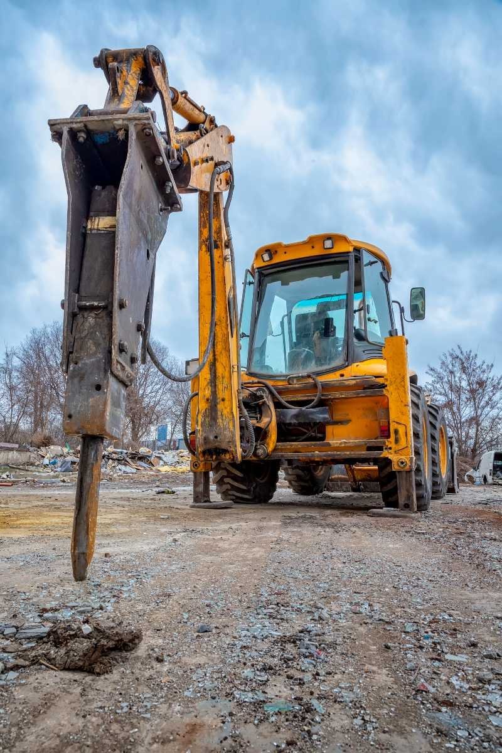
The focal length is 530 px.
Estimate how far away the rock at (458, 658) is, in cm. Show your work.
Edge pixels: (444, 656), (468, 659)
Physical span ≈ 8.0 cm
Span in pixels = √((468 − 444)² + (659 − 656)²) = 24 px
Depth = focal length × physical span / span in pixels = 530 × 8.0 / 24 = 176.7 cm
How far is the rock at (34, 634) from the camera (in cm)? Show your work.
Edge pixels: (15, 635), (48, 631)
Physical span ≈ 11.5 cm
Span in pixels = √((48 − 15)² + (635 − 631)²) = 33 px
Depth = focal length × physical span / span in pixels = 530 × 11.5 / 33 = 184.7 cm
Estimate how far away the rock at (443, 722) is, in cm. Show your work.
Edge pixels: (427, 718), (463, 723)
Physical span ≈ 9.5 cm
Span in pixels = √((463 − 427)² + (723 − 718)²) = 36 px
Depth = focal length × physical span / span in pixels = 530 × 9.5 / 36 = 139.9 cm
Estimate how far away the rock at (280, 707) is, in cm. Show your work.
Edge pixels: (263, 708), (292, 705)
Physical span ≈ 7.9 cm
Span in pixels = √((292 − 263)² + (708 − 705)²) = 29 px
Depth = focal length × physical span / span in pixels = 530 × 7.9 / 29 = 144.4 cm
